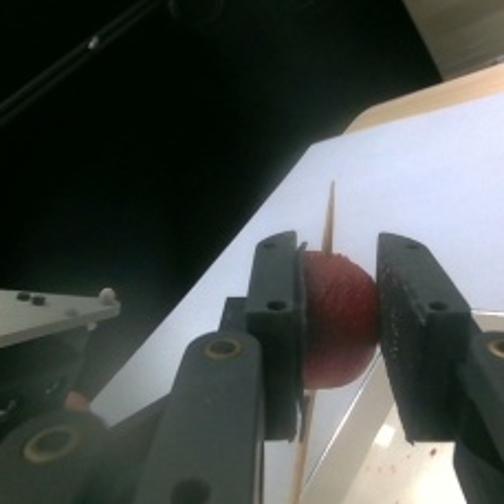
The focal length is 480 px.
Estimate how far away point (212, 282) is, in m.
0.50
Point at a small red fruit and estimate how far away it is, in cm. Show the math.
Position in the image: (342, 291)
Endpoints: (339, 255), (341, 383)
Size in pixels = √((341 - 339)² + (383 - 255)²) = 128 px
Physical size ≈ 2.8 cm
Depth = focal length · physical size / size in pixels = 480 · 2.8 / 128 = 10.5 cm
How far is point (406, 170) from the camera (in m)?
0.41
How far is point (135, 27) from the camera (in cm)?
112.2
